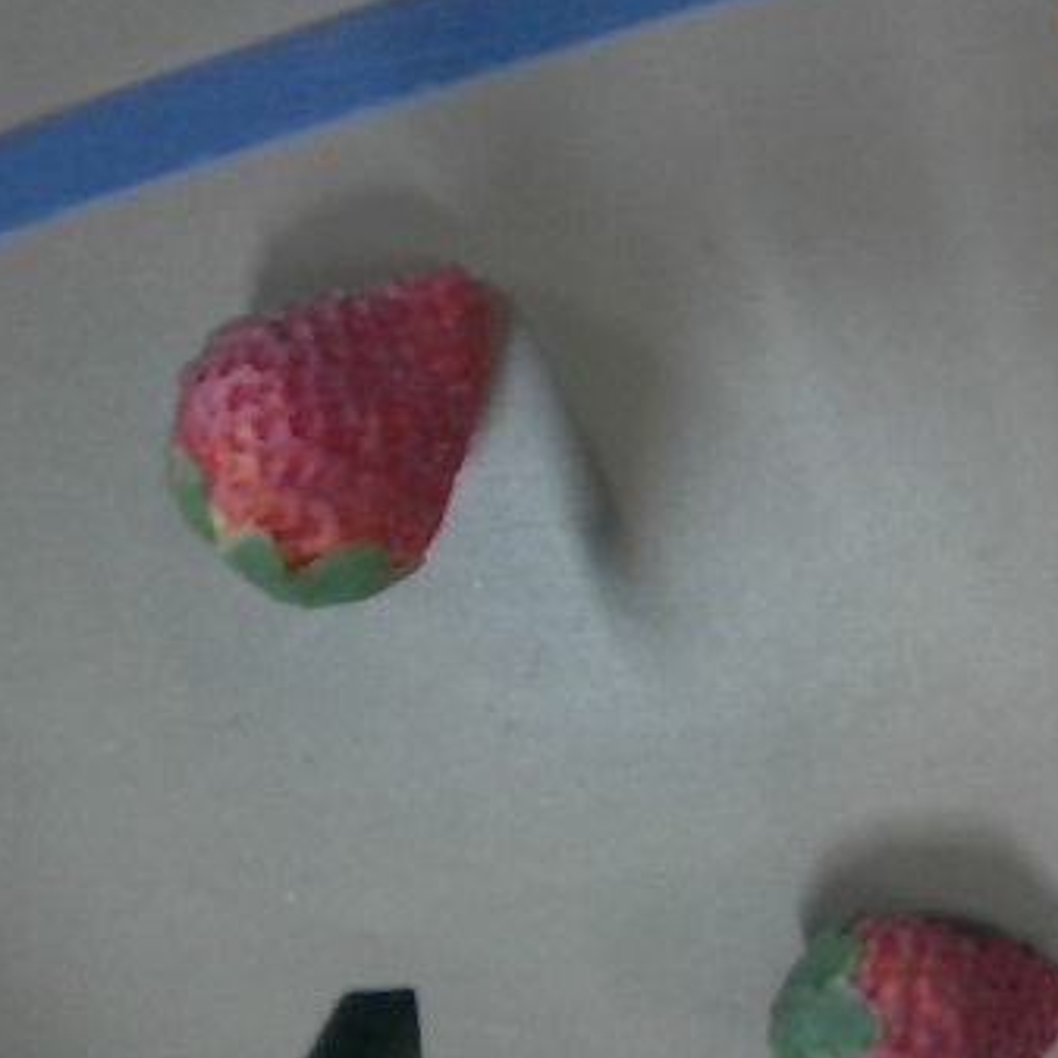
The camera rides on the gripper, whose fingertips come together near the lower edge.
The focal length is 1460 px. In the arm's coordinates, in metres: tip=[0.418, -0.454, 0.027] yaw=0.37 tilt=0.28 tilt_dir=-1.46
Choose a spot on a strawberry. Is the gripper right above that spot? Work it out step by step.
Strawberry: at (324, 415)
Going straight down, the gripper lands at: (858, 836)
Gap right in the picture ≈ -0.052 m
Gap up in the picture ≈ 0.067 m
Picture right, in the arm's axes = (cos(yaw), sin(yaw)) = (cos(0.37), sin(0.37)) = (0.932, 0.362)
Picture up, in the arm's axes = (-sin(yaw), cos(yaw)) = (-0.362, 0.932)
Move = gap right × picture right + gap up × picture up = -0.052 × (0.932, 0.362) + 0.067 × (-0.362, 0.932) = (-0.073, 0.044) m
New position = tip + move = (0.418, -0.454) + (-0.073, 0.044) = (0.345, -0.410) m
Length of the move = √((-0.073)² + 0.044²) = 0.085 m
Lined up (within 0.02 m)? 0.085 ≥ 0.02, so no
